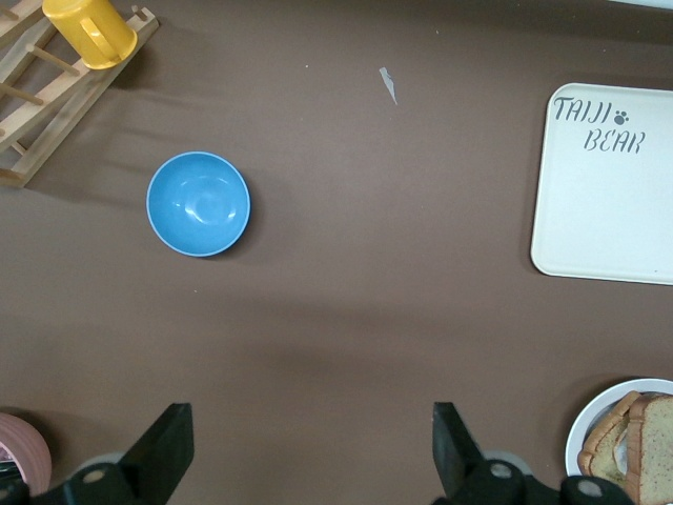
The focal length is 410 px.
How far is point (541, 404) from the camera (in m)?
0.589
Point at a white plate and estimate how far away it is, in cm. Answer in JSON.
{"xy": [604, 210], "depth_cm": 56.9}
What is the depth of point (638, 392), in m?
0.555
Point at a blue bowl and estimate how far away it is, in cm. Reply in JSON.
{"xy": [197, 192], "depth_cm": 55.3}
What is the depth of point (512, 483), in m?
0.099
